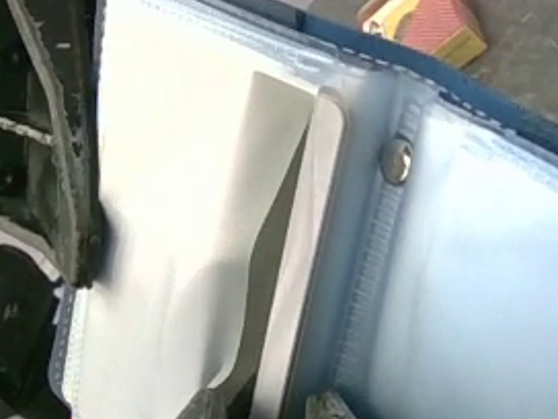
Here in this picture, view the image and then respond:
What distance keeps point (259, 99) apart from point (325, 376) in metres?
0.043

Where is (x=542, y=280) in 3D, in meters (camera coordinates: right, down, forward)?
(0.033, 0.009, 0.110)

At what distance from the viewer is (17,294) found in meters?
0.507

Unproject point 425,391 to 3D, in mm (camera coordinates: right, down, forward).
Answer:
(21, 26, 125)

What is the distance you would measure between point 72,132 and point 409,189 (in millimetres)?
80

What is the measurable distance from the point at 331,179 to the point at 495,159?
2.3 centimetres

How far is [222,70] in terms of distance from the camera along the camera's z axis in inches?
5.56

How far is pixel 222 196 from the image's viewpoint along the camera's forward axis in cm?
14.3

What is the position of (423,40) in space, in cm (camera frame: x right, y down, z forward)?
(8.3, -9.5, 52.0)

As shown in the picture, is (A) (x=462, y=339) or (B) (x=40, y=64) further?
(B) (x=40, y=64)

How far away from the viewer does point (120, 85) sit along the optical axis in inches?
6.42

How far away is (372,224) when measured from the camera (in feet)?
0.425

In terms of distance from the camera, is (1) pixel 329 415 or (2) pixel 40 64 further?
(2) pixel 40 64

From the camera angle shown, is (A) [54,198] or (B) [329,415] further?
(A) [54,198]

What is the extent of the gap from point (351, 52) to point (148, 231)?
51 millimetres

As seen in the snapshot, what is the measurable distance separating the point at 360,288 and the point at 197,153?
0.036 m

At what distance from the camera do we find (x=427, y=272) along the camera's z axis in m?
0.124

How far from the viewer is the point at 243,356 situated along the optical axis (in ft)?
0.463

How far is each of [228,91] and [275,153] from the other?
0.53 inches

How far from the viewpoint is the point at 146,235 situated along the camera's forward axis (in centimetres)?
15.9

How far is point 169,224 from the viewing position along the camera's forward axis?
0.154 metres
